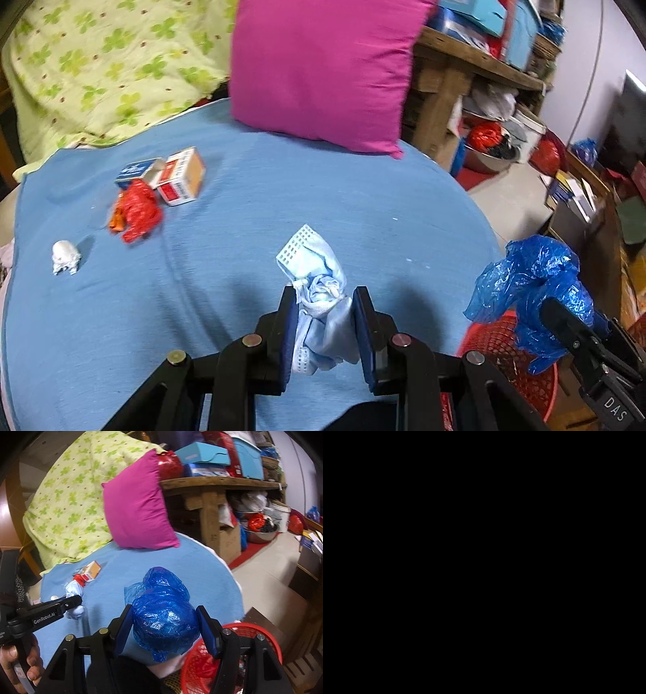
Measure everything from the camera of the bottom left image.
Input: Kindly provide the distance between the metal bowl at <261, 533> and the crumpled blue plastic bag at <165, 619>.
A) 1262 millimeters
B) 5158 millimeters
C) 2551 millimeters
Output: A) 1262 millimeters
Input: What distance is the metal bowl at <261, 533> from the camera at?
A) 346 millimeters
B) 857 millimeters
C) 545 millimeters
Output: B) 857 millimeters
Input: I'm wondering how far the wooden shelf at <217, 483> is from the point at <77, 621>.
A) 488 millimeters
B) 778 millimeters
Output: B) 778 millimeters
